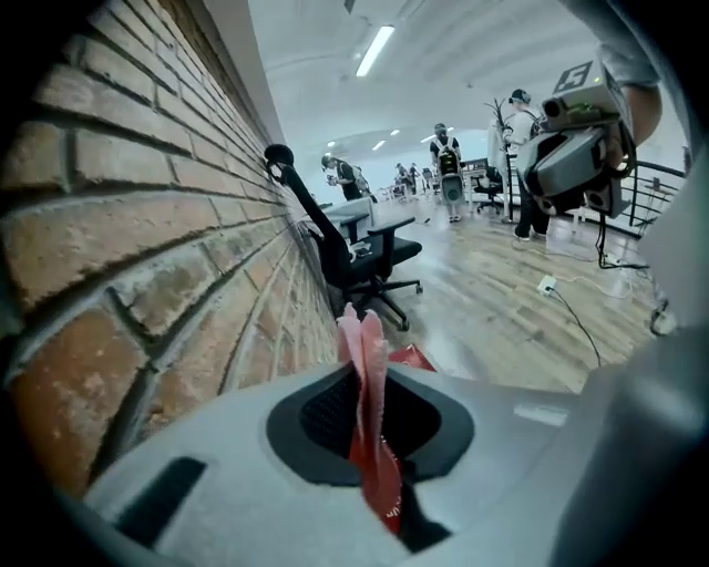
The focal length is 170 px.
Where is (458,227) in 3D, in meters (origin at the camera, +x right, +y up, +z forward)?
(1.511, 0.810, 2.262)

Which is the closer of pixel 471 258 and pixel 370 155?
pixel 471 258

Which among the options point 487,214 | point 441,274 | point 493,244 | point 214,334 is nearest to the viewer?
point 214,334

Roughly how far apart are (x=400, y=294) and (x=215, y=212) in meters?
1.294

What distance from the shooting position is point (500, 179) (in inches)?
85.78

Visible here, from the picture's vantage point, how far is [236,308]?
17.4 cm

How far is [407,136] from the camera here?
347.4cm

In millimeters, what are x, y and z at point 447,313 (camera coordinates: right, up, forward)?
(577, -219, 1008)

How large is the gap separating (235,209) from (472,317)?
1.191 metres

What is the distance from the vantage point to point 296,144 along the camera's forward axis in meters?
2.816

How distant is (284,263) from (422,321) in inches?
35.25

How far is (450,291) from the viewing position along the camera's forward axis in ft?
3.833

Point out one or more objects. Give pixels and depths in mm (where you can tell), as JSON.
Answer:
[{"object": "box", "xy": [419, 358], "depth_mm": 268}, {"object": "cloth", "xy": [365, 360]}]

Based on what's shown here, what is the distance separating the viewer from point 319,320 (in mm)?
644

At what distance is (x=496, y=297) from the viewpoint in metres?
0.954

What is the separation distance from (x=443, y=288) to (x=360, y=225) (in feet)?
2.753

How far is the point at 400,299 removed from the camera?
1.278m

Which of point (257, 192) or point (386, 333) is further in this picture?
point (386, 333)
